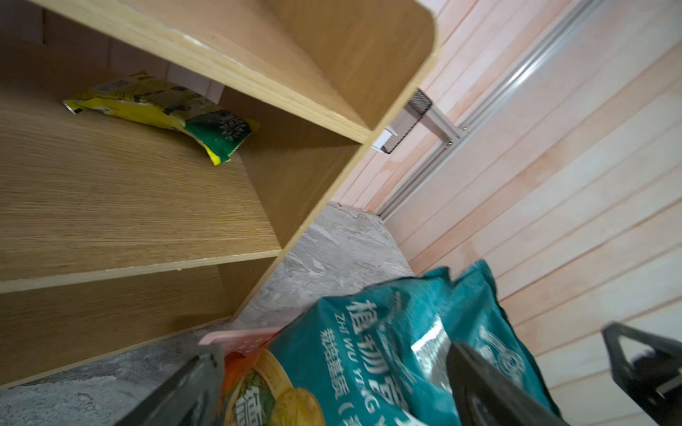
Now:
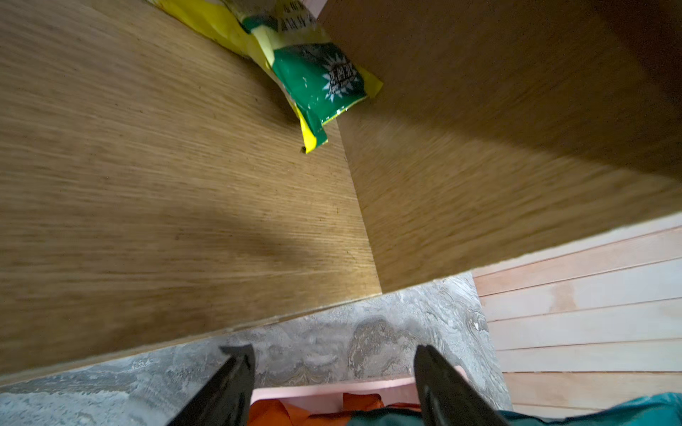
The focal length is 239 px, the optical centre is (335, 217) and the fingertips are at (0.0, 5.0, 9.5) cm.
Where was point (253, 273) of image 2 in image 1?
[188, 239]
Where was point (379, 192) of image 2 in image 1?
[269, 191]
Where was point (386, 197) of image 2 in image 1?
[273, 193]
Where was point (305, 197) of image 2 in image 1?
[220, 202]
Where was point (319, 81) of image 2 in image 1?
[218, 130]
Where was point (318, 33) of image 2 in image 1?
[212, 106]
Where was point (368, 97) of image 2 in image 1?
[254, 132]
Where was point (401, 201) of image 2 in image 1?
[278, 192]
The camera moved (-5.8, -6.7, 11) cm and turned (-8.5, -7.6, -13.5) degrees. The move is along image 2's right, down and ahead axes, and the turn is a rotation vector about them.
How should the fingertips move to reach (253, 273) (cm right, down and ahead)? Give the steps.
Same point in image 1: (188, 239)
Lens distortion: small
Corrected for the turn = (188, 239) rotated by (8.5, 7.6, 13.5) degrees = (231, 174)
Parallax in y = 174 - 273 = -99 px
Pixels from centre = 174 - 217 = -43 px
Depth = (focal length × move down - pixels from centre × move ahead) / parallax = (239 × (-6.7) - (-43) × 11) / (-99) = (-1601.3 - (-473)) / (-99) = -1128.3 / (-99) = 11.4 cm
Right of the camera ≈ -3.9 cm
Down from the camera ≈ 2.5 cm
Offset = (right, down, depth) - fingertips = (-3.9, 2.5, 11.4) - (0.0, 5.0, 9.5) = (-3.9, -2.5, 1.9) cm
Would closing now pinch that exact spot? no
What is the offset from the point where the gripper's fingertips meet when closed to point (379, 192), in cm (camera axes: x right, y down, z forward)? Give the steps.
Same point in image 1: (269, 191)
Lens distortion: small
Corrected for the turn = (269, 191) rotated by (8.5, 7.6, 13.5) degrees = (312, 144)
Parallax in x = 312 - 379 = -67 px
Pixels from centre = 312 - 335 = -23 px
Depth = (focal length × move right - pixels from centre × move ahead) / parallax = (239 × (-5.8) - (-23) × 11) / (-67) = (-1386.2 - (-253)) / (-67) = -1133.2 / (-67) = 16.9 cm
Right of the camera = (x - centre x) × depth / focal length = (379 - 335) × 16.9 / 239 = 3.1 cm
Down from the camera = (y - centre y) × depth / focal length = (192 - 217) × 16.9 / 239 = -1.8 cm
Offset = (right, down, depth) - fingertips = (3.1, -1.8, 16.9) - (0.0, 5.0, 9.5) = (3.1, -6.8, 7.4) cm
Would closing now pinch that exact spot? no
